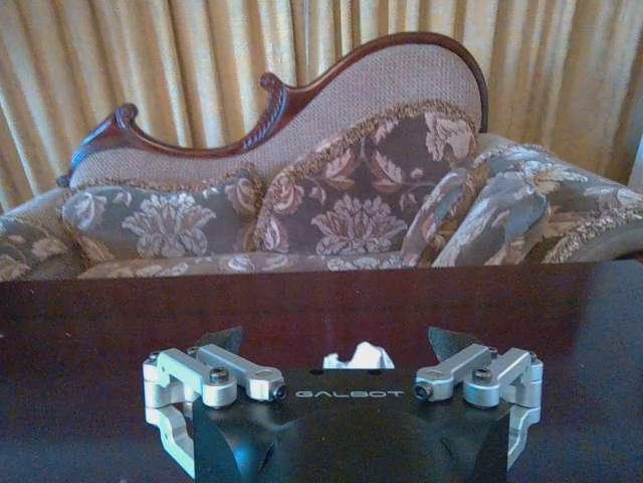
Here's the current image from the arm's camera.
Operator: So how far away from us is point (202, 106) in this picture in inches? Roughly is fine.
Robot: 78 in
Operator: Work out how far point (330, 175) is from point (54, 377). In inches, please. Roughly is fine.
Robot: 42 in
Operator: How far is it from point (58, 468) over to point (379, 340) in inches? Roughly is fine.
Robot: 9 in
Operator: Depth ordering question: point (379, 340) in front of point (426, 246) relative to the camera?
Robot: yep
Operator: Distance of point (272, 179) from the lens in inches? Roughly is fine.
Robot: 54 in
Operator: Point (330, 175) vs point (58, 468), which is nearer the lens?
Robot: point (58, 468)
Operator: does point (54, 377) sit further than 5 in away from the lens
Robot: yep
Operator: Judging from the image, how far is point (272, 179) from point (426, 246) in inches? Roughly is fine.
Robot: 24 in
